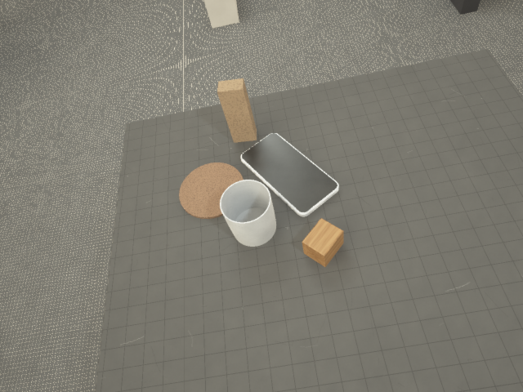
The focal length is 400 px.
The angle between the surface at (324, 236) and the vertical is 90°.
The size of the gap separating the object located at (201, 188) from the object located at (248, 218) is 14 mm.
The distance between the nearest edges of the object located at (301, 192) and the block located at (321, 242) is 28 mm.
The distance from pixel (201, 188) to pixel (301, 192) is 143 mm.
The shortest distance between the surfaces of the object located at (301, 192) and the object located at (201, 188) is 14 mm.
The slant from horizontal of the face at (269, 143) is 0°.
